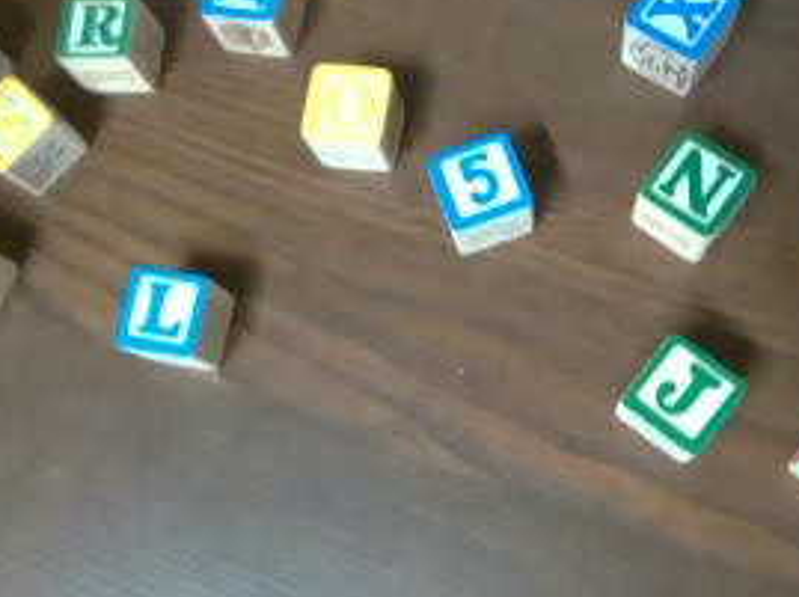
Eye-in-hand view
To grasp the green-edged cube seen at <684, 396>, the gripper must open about 30 mm.
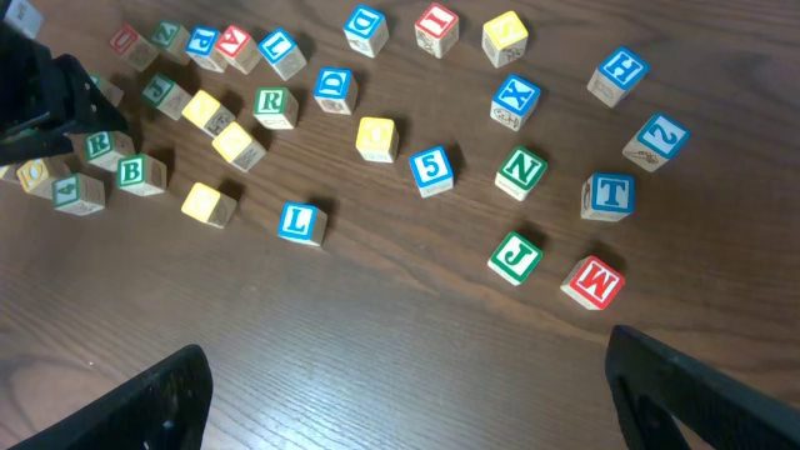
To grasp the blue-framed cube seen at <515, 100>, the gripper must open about 35 mm.
